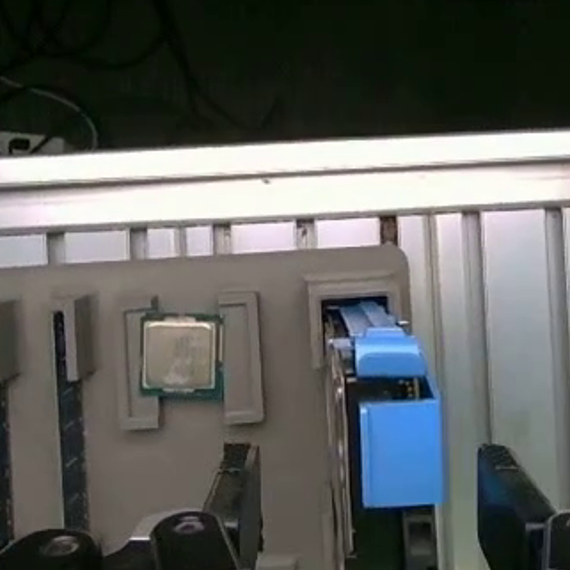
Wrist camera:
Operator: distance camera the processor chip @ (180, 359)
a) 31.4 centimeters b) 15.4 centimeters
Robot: a
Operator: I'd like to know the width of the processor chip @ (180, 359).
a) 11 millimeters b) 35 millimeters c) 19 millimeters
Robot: b
